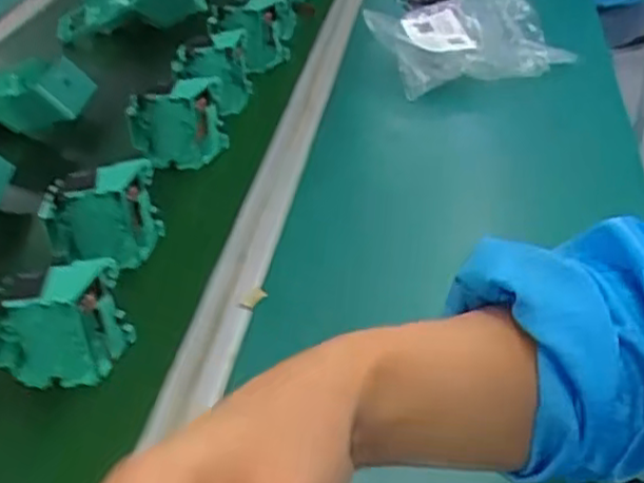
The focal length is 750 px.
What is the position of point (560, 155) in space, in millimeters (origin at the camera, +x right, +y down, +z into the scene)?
(327, -118, 1021)

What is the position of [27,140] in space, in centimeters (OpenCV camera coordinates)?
(-29.7, -10.2, 75.4)

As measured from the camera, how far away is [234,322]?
0.527m

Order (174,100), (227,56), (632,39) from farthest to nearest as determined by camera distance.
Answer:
(632,39) → (227,56) → (174,100)

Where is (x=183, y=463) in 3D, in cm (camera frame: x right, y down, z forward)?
(-4.0, 6.4, 21.5)

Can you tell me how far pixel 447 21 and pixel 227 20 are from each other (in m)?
0.242

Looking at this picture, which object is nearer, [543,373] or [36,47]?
[543,373]

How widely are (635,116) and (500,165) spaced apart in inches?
46.40

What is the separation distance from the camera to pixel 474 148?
87.1 centimetres

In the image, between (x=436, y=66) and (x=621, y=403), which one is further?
(x=436, y=66)

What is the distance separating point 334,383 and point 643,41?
163.9cm

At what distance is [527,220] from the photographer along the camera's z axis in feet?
3.658

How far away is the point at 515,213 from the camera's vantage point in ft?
3.520

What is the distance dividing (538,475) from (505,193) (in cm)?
70.9

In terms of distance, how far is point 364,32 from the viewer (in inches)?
32.19

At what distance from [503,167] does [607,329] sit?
25.81 inches

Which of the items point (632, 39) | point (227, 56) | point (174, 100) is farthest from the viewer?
point (632, 39)

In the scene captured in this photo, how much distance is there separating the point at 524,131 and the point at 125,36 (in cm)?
52.2

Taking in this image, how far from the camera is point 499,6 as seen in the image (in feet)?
2.852

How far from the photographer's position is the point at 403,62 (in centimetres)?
78.4

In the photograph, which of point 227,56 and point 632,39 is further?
point 632,39

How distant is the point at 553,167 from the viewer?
1.039m

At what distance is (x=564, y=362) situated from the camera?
0.983 ft
